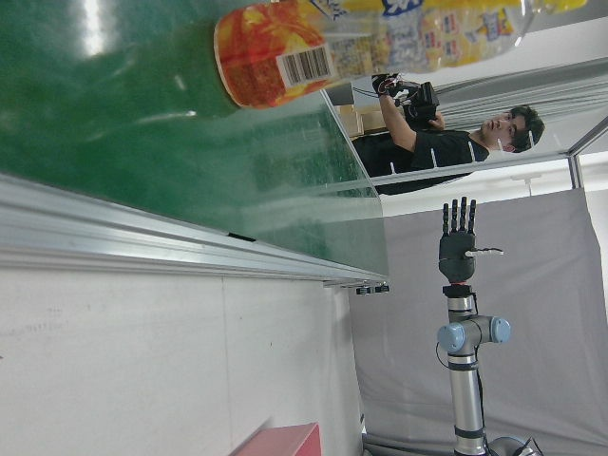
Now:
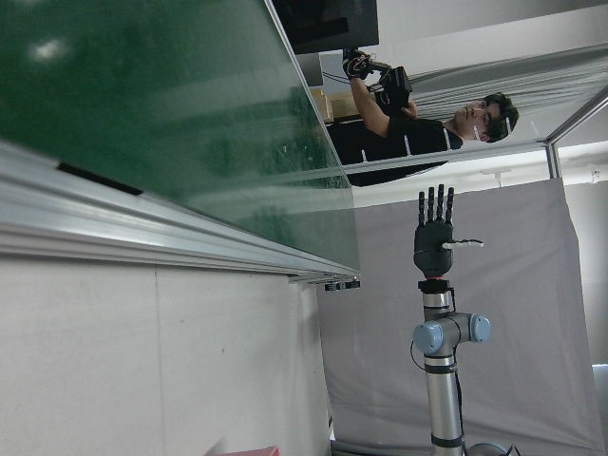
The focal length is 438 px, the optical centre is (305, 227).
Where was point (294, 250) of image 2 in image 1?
[327, 262]
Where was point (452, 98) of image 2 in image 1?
[481, 107]
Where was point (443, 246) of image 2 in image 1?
[466, 254]
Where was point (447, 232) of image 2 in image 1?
[470, 241]
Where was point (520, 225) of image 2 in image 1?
[543, 233]
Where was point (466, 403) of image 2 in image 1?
[491, 401]
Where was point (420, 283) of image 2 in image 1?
[444, 288]
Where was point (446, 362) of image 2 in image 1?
[468, 360]
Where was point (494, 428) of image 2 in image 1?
[518, 426]
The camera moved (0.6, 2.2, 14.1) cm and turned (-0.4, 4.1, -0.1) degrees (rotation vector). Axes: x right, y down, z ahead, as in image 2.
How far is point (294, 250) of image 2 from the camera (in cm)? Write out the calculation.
Same point in image 1: (327, 262)
Lens distortion: small
Without the rotation = (327, 262) rotated by (0.4, -4.1, 0.1) degrees = (296, 259)
Shift in y = 259 - 250 = 9 px, too small to triangulate
Depth by eye ≈ 45.8 cm
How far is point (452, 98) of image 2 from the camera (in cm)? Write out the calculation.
Same point in image 1: (481, 107)
Lens distortion: small
Without the rotation = (481, 107) rotated by (0.4, -4.1, 0.1) degrees = (446, 107)
Shift in y = 107 - 98 = 9 px, too small to triangulate
Depth by eye ≈ 278.4 cm
